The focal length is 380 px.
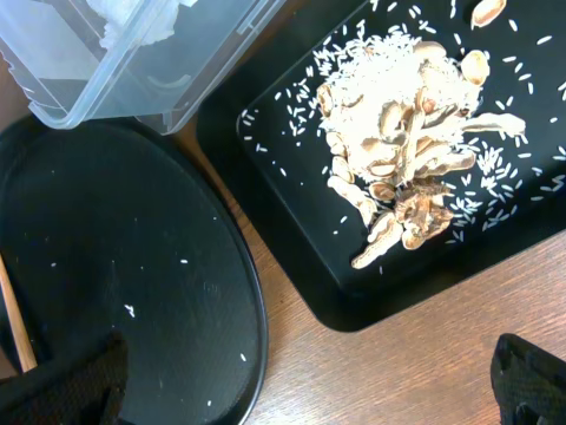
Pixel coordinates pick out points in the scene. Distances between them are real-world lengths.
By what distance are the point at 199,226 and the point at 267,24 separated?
0.553 feet

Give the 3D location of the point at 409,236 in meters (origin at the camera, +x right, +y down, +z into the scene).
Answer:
(0.088, 0.017, 0.259)

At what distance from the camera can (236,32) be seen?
0.278m

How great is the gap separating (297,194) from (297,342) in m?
0.130

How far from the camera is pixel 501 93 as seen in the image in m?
0.222

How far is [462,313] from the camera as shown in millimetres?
265

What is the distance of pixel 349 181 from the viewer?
0.881 ft

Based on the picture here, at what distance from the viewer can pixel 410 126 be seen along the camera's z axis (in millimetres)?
234

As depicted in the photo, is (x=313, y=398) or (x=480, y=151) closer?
(x=480, y=151)

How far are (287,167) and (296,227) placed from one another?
0.152 ft

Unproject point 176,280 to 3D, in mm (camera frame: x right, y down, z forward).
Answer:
(-97, 62, 359)

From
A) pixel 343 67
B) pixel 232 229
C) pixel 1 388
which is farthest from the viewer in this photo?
pixel 232 229

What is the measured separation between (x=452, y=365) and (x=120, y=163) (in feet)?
1.060

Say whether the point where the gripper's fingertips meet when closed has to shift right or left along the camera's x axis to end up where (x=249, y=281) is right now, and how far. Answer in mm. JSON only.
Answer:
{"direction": "left", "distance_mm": 33}

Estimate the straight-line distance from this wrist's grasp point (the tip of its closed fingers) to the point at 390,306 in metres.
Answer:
0.173

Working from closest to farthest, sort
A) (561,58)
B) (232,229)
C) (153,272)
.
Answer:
(561,58) < (232,229) < (153,272)

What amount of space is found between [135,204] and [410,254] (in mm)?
246

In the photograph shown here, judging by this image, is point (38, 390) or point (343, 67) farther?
point (343, 67)

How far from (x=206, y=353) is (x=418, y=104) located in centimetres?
28.4

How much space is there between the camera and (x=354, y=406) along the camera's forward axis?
31.7cm

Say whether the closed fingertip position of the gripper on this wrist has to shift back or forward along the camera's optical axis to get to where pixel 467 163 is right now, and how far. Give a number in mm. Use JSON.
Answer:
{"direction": "forward", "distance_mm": 139}

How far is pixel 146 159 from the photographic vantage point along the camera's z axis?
0.340 meters

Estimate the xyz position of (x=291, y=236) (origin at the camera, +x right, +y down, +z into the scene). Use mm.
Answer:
(7, 18, 289)

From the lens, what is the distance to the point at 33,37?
270 millimetres

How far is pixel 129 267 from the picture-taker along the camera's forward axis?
14.90 inches

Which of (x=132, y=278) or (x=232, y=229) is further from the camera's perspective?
(x=132, y=278)

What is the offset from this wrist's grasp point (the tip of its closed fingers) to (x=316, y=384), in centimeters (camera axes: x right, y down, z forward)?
(2.3, 11.3, 23.3)
